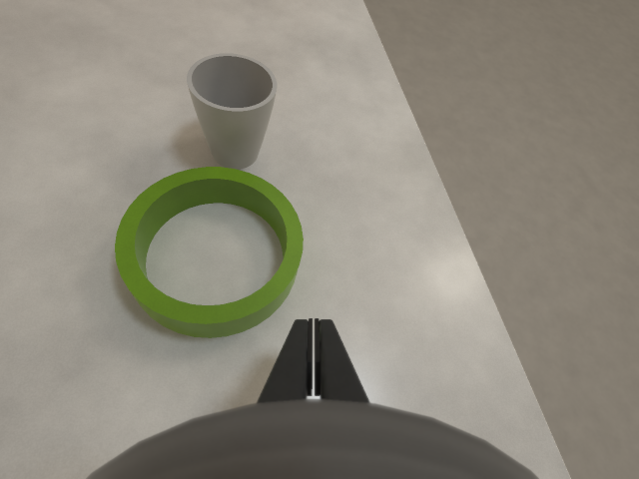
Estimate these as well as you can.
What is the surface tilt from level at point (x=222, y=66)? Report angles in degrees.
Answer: Roughly 84 degrees
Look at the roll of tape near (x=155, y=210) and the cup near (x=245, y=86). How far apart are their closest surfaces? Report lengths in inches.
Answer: Roughly 0.6 inches
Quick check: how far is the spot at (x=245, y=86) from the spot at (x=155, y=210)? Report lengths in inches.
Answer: Roughly 3.8 inches
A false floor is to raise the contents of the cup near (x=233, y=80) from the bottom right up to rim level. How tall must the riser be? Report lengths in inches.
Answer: Roughly 2.0 inches
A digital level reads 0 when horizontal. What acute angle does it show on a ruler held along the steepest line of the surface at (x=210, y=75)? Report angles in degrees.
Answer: Roughly 83 degrees
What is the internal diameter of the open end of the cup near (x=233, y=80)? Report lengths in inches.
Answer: Roughly 1.7 inches
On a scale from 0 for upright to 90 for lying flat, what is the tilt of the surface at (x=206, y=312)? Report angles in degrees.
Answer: Roughly 90 degrees
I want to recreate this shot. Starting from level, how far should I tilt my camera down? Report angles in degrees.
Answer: Roughly 58 degrees
